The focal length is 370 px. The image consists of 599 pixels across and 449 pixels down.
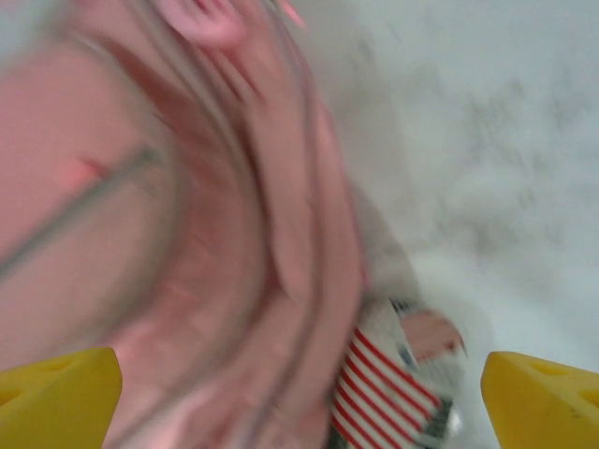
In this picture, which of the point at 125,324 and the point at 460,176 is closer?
the point at 125,324

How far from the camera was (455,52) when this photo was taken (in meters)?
0.215

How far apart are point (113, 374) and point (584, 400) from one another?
0.336 ft

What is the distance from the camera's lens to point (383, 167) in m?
0.225

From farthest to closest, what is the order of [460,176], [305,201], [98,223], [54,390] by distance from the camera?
[460,176] > [305,201] > [98,223] > [54,390]

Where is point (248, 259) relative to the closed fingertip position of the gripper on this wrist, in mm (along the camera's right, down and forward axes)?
(-23, -22, 67)

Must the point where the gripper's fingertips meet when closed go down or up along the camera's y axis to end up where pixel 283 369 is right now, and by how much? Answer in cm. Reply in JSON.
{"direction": "down", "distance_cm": 2.9}

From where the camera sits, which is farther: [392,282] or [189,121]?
[392,282]

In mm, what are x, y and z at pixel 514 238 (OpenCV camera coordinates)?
(122, 6, 208)

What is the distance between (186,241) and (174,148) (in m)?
0.039

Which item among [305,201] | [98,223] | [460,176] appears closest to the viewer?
[98,223]

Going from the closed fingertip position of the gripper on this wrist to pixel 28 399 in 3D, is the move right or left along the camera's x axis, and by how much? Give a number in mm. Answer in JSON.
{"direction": "left", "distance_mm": 50}

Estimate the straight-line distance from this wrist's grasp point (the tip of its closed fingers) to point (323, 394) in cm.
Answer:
11.7

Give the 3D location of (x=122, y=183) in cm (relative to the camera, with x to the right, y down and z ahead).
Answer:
(-7.0, -1.7, 14.4)

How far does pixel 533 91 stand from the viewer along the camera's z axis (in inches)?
8.07

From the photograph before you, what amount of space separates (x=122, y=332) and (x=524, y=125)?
0.229 metres

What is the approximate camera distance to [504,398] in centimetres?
8.5

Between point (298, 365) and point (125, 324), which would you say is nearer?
point (125, 324)

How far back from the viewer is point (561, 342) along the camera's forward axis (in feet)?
0.663

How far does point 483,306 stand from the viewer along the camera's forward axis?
0.212 m

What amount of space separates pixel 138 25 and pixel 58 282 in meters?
0.117

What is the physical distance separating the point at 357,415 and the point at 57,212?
0.174 meters

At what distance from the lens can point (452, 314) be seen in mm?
215

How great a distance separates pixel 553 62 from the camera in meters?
0.202

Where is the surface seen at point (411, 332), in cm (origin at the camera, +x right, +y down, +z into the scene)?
(6.0, 5.6, 19.6)

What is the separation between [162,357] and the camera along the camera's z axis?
14.9cm

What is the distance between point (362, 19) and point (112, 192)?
181 millimetres
